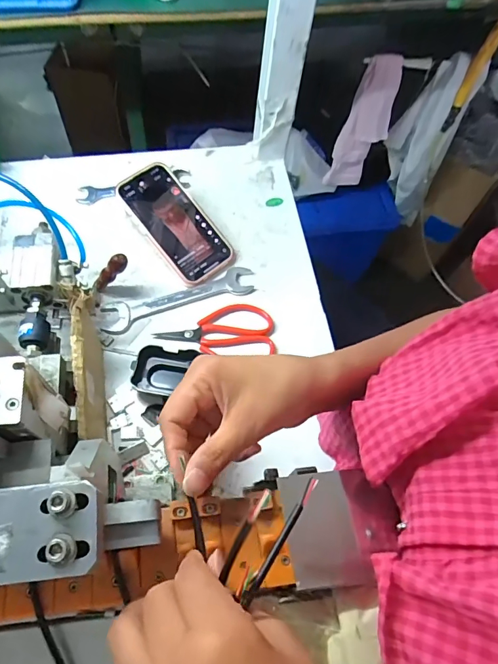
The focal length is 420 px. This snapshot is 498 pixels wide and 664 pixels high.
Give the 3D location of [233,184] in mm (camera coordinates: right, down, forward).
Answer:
(-30, -194, 581)

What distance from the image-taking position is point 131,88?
1.285 metres

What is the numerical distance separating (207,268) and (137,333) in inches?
4.49

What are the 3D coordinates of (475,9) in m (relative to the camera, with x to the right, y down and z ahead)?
(0.278, -0.407, 0.602)

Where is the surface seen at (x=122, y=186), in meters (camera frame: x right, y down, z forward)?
(-0.155, -0.167, 0.489)

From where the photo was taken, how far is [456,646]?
18.8 centimetres

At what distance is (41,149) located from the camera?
1631 mm

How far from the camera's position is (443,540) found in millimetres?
216

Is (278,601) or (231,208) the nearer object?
(278,601)

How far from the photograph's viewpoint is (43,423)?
253 mm

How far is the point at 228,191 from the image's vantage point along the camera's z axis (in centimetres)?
57.0

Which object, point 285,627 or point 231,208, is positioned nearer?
point 285,627

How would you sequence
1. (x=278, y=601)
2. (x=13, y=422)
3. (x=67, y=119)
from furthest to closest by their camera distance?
(x=67, y=119)
(x=278, y=601)
(x=13, y=422)

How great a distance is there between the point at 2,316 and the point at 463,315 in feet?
1.464

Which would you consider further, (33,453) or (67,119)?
(67,119)

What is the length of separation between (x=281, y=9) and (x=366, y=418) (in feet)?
1.338

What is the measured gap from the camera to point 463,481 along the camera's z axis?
0.226 meters

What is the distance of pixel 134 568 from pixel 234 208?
0.441 meters

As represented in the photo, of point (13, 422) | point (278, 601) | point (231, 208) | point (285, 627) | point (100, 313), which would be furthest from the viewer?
point (231, 208)

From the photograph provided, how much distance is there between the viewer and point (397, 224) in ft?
3.699

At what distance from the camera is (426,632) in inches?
7.74

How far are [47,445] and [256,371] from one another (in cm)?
13.4

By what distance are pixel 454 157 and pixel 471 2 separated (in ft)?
1.737
